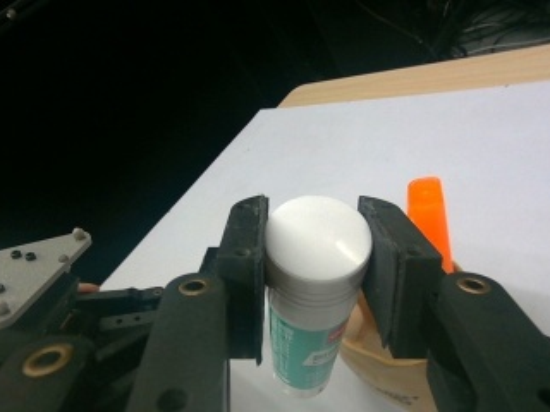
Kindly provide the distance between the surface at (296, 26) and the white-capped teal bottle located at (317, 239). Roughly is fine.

157 centimeters

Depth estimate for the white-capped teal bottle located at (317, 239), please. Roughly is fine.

9 centimeters

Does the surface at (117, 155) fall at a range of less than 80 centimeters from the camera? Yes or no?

no

